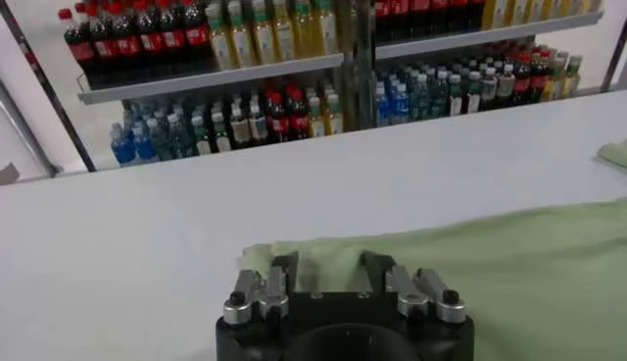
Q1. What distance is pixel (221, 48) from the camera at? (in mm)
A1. It's 1009 millimetres away.

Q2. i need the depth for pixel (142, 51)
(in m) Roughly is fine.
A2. The camera is 0.97 metres from pixel (142, 51).

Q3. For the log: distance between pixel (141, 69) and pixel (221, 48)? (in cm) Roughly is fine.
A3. It comes to 26 centimetres.

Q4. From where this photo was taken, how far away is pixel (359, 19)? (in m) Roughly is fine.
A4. Somewhere near 1.00 metres.

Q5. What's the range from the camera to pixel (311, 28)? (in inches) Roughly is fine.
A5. 41 inches.

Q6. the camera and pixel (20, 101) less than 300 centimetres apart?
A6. Yes

